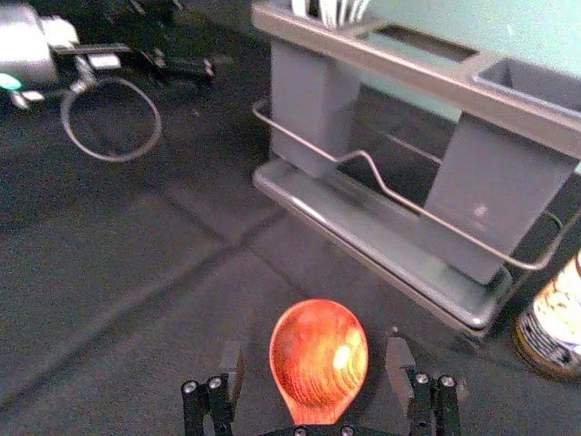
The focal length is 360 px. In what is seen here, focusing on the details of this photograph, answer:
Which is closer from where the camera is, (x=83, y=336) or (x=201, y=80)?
(x=83, y=336)

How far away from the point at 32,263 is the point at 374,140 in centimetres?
36.6

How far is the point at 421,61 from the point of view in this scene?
0.621 feet

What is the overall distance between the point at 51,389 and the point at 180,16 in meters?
0.340

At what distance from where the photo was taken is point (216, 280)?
28.6cm

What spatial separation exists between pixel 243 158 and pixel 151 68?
4.87 inches

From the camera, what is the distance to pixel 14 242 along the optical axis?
30.5cm

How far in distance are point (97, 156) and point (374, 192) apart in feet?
0.882

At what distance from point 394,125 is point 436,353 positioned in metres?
0.299

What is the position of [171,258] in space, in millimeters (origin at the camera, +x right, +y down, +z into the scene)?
(-99, 34, 299)

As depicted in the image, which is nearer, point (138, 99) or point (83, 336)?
point (83, 336)

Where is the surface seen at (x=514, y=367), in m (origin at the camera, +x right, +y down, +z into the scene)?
(0.155, 0.103, 0.246)

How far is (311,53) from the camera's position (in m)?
0.241

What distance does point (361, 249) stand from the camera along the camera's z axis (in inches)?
11.65

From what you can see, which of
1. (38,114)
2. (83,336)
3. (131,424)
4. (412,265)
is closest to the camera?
(131,424)

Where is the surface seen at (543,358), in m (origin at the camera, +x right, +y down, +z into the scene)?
(0.163, 0.091, 0.229)

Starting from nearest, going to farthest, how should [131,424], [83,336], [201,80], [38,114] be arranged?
[131,424] → [83,336] → [201,80] → [38,114]

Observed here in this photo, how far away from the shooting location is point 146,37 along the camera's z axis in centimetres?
32.2

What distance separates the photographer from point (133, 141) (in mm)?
402

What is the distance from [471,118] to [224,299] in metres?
0.205

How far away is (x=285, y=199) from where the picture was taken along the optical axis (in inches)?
13.07

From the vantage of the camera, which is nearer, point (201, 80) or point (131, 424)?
point (131, 424)

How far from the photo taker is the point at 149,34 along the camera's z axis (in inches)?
12.79
